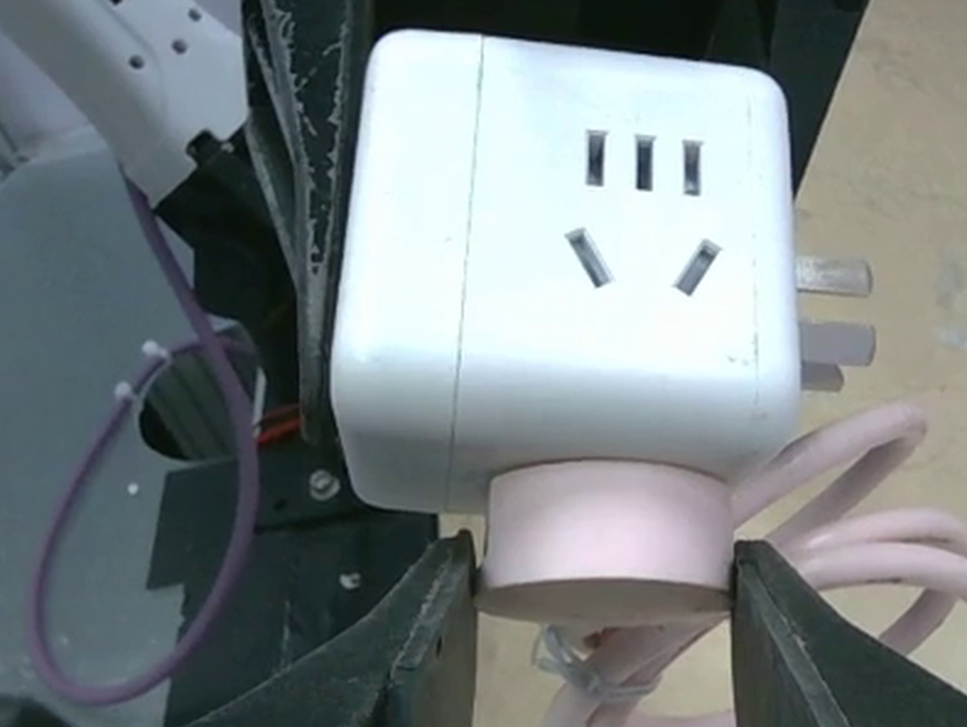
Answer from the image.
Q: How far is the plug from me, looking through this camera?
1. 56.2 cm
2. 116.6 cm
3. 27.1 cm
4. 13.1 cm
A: 4
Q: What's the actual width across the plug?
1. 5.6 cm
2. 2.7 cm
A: 1
